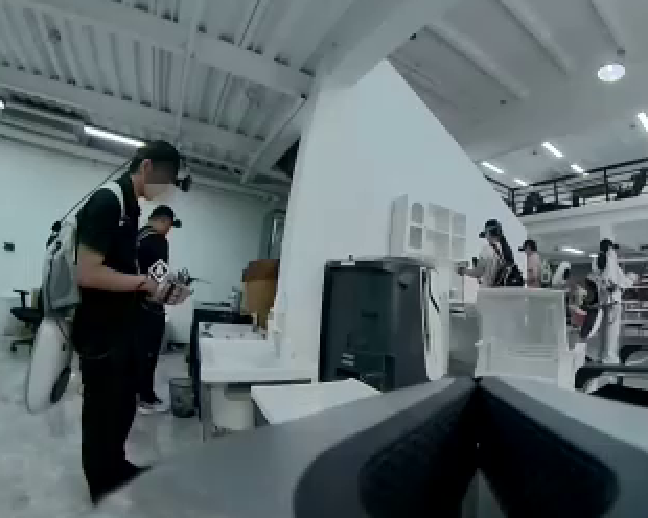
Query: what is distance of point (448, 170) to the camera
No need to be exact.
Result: Point (448, 170) sits about 12 feet away.
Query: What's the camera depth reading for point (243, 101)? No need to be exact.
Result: Estimated at 11 feet.
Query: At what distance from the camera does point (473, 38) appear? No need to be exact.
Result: Point (473, 38) sits about 15 feet away.
